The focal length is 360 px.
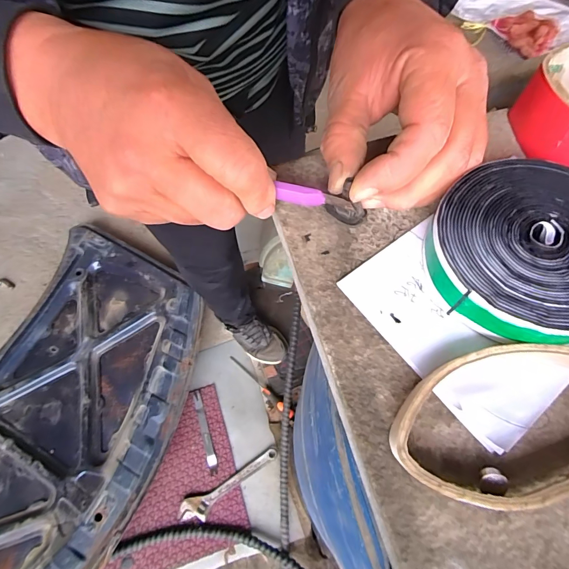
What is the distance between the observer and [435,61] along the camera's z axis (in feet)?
0.556

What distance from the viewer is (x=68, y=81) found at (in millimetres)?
178

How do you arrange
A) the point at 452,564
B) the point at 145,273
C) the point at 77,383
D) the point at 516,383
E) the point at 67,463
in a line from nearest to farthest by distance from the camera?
the point at 452,564, the point at 516,383, the point at 67,463, the point at 77,383, the point at 145,273

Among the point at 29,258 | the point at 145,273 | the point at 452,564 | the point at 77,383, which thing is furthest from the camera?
the point at 29,258

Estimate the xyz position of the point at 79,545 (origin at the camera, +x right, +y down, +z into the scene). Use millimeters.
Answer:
(-482, 612, 843)

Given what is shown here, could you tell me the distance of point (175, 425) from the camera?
98.5 centimetres

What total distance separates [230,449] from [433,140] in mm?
1021

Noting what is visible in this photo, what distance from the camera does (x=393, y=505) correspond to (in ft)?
0.489

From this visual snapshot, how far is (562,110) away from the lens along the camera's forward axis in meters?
0.201

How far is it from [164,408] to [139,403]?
84mm

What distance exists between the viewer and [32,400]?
1.089 m

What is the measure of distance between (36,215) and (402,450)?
5.747 feet

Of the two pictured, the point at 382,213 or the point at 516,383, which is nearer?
the point at 516,383

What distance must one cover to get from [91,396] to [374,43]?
117.2 centimetres

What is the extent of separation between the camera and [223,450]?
1009 millimetres

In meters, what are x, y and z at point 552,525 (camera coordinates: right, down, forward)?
(0.109, 0.097, 0.145)

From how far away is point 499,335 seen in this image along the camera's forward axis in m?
0.172

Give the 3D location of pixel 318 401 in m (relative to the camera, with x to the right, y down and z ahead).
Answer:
(0.030, 0.104, 0.318)

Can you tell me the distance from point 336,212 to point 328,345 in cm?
7.6

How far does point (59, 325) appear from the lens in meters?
1.201

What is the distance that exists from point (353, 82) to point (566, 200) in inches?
4.98

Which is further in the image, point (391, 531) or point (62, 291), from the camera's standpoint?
point (62, 291)

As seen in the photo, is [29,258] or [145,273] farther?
[29,258]
